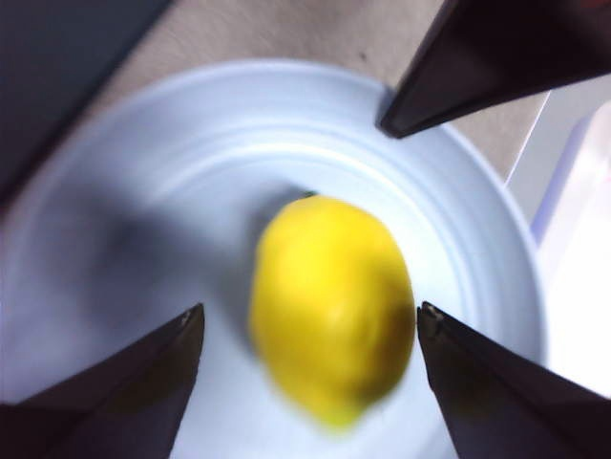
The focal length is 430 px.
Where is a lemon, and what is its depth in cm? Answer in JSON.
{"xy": [334, 317], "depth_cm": 13.3}
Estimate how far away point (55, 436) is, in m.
0.066
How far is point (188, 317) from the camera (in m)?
0.119
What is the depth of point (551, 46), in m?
0.101
